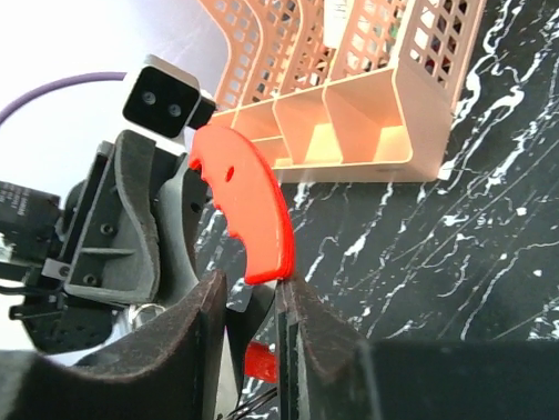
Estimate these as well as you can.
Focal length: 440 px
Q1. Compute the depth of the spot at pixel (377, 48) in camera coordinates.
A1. 45.5 centimeters from the camera.

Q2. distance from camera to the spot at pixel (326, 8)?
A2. 48.3 centimeters from the camera.

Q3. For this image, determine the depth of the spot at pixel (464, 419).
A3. Roughly 3.0 centimeters from the viewpoint.

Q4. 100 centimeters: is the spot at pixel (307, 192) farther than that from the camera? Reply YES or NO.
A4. NO

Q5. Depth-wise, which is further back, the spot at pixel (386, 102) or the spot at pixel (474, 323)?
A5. That would be the spot at pixel (386, 102).

